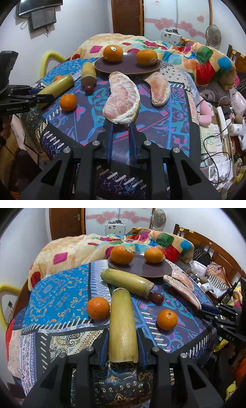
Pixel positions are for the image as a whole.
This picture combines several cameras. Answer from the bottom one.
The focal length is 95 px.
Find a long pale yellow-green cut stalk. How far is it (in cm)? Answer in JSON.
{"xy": [122, 325], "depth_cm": 10.8}
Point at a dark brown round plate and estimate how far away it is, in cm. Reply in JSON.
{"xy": [154, 269], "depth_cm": 25.6}
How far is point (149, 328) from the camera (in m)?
0.14
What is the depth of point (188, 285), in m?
0.21
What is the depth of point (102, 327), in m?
0.14
